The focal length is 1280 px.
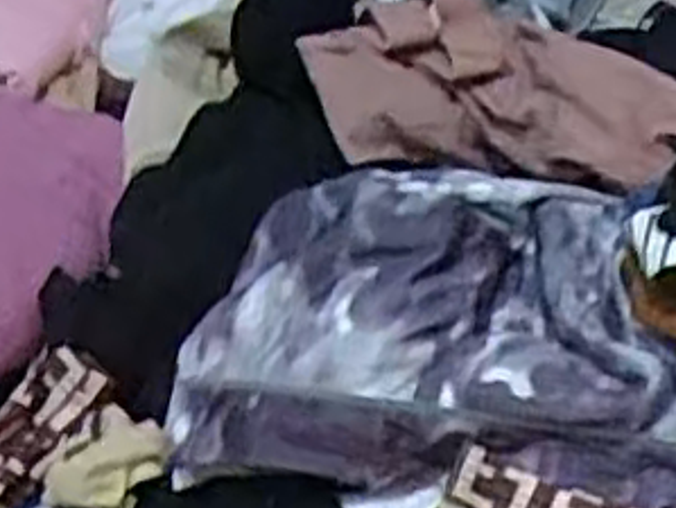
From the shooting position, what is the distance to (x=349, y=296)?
697 mm

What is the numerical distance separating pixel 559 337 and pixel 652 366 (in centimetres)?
6.2

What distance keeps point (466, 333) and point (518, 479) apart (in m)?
0.09

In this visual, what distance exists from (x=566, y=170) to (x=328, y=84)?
16.2 cm

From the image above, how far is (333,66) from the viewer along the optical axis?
830mm

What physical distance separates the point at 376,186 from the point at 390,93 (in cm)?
9.6

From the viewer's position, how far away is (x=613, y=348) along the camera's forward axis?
669mm

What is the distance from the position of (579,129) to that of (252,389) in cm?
28.4

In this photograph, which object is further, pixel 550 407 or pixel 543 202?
pixel 543 202

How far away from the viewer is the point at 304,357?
675 mm

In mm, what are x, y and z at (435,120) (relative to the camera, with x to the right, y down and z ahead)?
(63, -86, 824)

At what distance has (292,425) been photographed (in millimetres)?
671

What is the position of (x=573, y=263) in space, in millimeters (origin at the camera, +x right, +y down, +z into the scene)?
(133, 5, 714)

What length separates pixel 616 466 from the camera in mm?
645

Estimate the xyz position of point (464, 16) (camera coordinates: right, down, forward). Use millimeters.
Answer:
(84, -156, 842)

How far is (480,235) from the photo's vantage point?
743 mm

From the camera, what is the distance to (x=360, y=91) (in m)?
0.82

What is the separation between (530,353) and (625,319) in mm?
55

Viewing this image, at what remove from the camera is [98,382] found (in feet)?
2.35
